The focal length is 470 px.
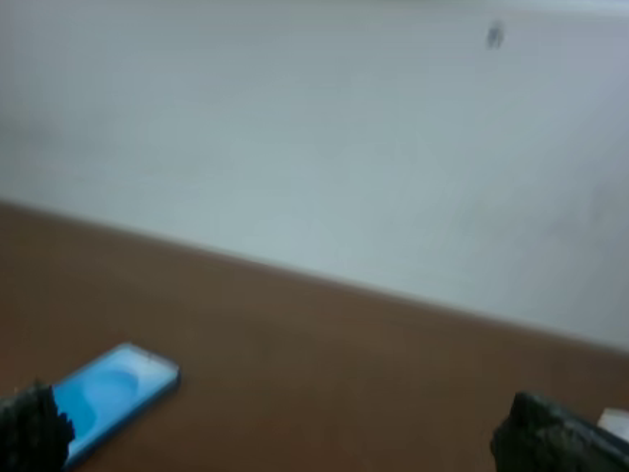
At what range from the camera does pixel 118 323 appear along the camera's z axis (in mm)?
494

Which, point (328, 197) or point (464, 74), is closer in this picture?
point (464, 74)

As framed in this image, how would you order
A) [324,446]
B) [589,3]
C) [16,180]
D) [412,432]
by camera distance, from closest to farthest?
[324,446], [412,432], [589,3], [16,180]

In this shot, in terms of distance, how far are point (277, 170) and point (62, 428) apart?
581 mm

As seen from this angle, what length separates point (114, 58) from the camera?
668 millimetres

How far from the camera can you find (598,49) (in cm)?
51.8

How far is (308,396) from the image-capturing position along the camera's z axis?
0.428 m

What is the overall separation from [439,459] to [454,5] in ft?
1.565

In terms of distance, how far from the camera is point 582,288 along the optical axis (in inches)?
23.46

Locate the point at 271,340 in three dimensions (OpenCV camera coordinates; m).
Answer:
(-0.048, 0.114, 0.507)

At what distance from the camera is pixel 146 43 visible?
0.649 meters

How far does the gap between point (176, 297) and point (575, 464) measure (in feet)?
1.754

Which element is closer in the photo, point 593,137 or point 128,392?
point 128,392

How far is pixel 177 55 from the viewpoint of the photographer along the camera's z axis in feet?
2.111

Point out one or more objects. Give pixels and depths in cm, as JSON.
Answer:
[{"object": "phone", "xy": [120, 389], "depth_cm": 38.5}, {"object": "pale wall", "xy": [291, 141], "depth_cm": 64.0}]

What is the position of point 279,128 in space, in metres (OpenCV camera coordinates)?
(-0.048, -0.146, 0.638)

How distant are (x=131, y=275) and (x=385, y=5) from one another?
0.462 meters

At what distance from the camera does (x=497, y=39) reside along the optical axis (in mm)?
542
